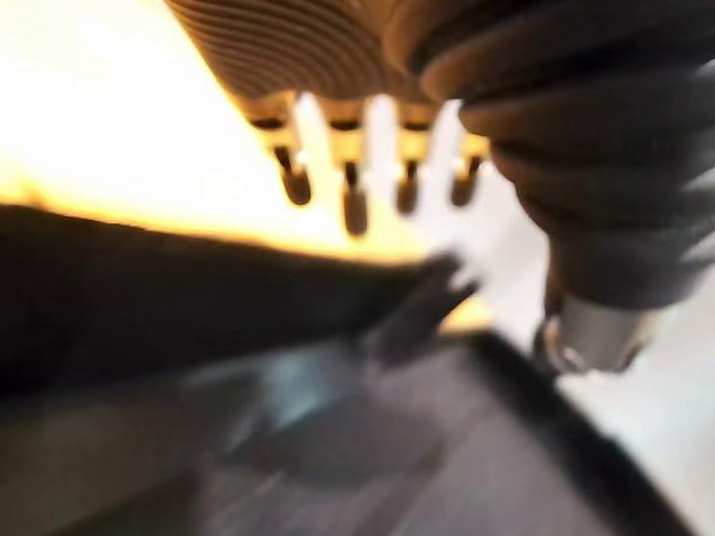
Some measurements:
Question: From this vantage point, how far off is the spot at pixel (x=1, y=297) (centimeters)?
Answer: 6.7

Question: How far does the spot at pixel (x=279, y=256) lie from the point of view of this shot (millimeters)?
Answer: 112

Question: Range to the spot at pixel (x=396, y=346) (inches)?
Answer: 4.8

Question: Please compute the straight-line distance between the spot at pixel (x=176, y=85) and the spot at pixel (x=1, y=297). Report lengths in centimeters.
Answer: 9.4

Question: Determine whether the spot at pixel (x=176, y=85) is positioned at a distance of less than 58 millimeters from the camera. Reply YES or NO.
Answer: NO.

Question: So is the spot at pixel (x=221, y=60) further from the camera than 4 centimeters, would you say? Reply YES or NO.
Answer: YES.

